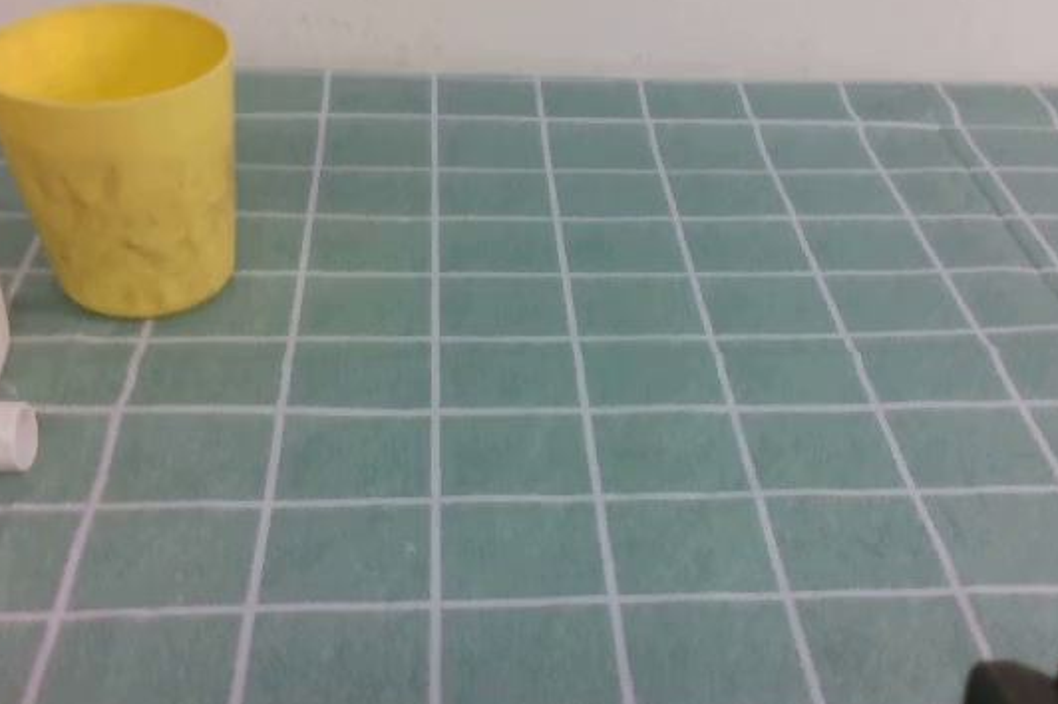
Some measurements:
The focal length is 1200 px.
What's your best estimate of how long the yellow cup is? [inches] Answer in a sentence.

The maximum extent of the yellow cup is roughly 4.2 inches.

